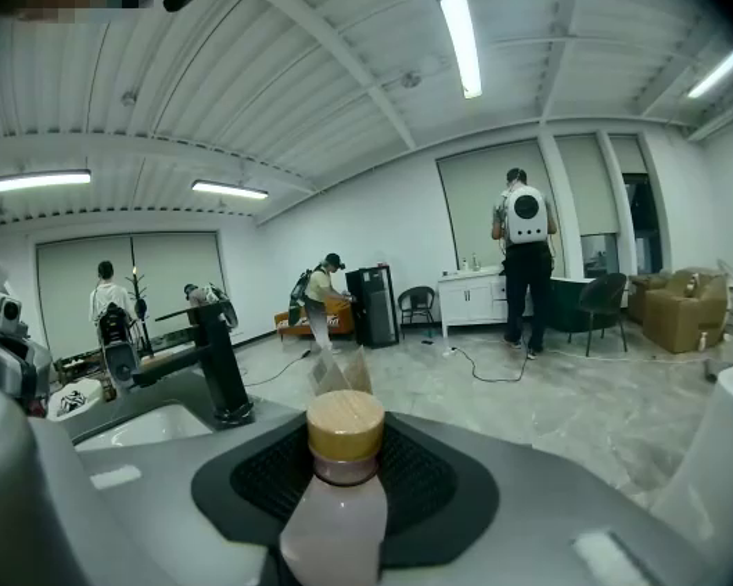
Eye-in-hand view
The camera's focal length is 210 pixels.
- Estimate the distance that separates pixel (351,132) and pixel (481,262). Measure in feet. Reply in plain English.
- A straight line from pixel (351,132) to pixel (481,262) would be 8.1 feet long.
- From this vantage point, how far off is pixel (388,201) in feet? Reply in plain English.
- Pixel (388,201) has a depth from the camera of 10.6 feet.
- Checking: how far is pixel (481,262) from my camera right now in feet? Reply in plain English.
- By my estimate, pixel (481,262) is 9.2 feet from the camera.
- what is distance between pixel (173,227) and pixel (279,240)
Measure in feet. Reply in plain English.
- The estimated distance from pixel (279,240) to pixel (173,227) is 7.1 feet.
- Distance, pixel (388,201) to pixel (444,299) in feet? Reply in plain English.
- Between pixel (388,201) and pixel (444,299), the distance is 5.9 feet.
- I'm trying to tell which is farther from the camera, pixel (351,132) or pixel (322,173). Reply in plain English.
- Between pixel (351,132) and pixel (322,173), the greater distance from the camera belongs to pixel (322,173).
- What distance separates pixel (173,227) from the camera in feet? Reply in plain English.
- Along the camera's viewing axis, pixel (173,227) is 9.8 feet out.
